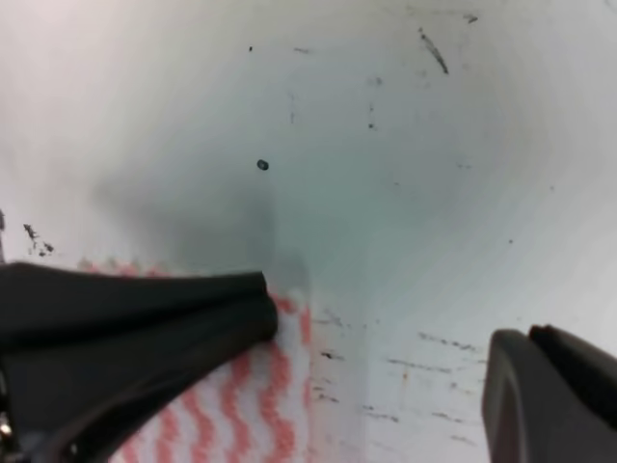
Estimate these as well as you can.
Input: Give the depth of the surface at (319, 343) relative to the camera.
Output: About 19.3cm.
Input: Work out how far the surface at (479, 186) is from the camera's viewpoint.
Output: About 16.5cm.
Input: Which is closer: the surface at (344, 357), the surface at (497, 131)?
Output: The surface at (497, 131).
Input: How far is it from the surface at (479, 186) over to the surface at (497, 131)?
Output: About 1.6cm.
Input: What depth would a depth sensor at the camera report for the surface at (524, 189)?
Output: About 16.1cm.
